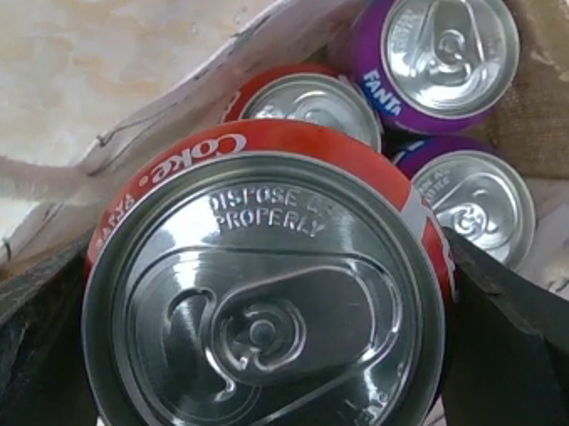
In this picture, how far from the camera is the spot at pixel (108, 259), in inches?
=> 4.1 inches
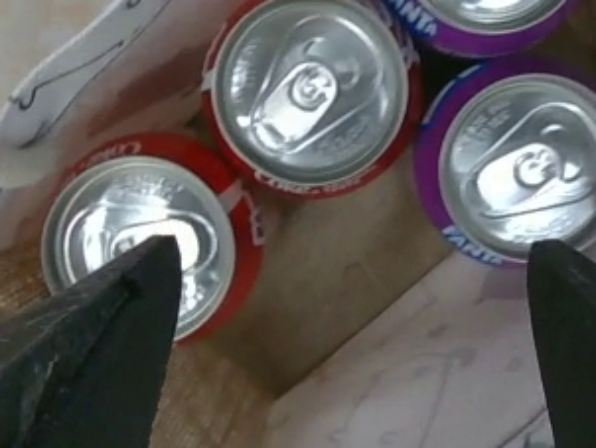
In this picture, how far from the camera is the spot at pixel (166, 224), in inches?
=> 8.7 inches
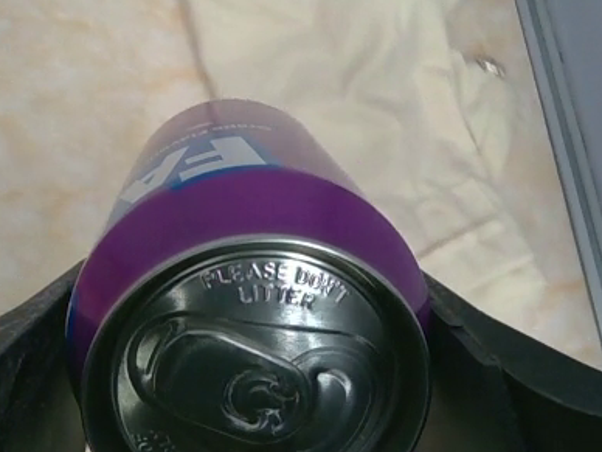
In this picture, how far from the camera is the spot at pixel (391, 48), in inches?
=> 16.3 inches
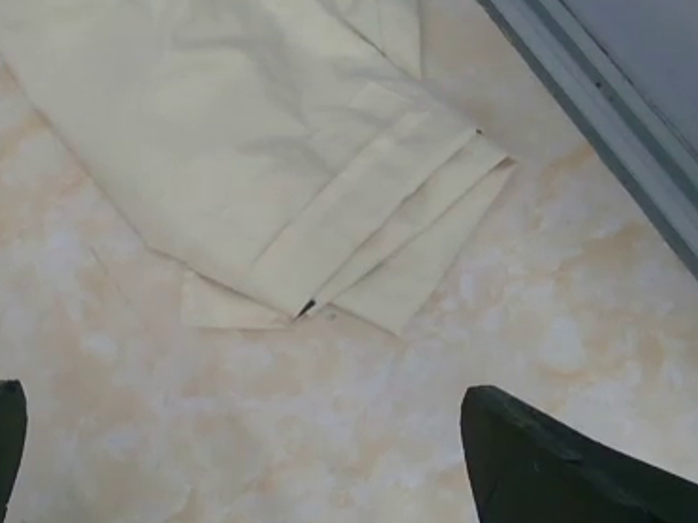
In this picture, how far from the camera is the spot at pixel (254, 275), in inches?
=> 15.1 inches
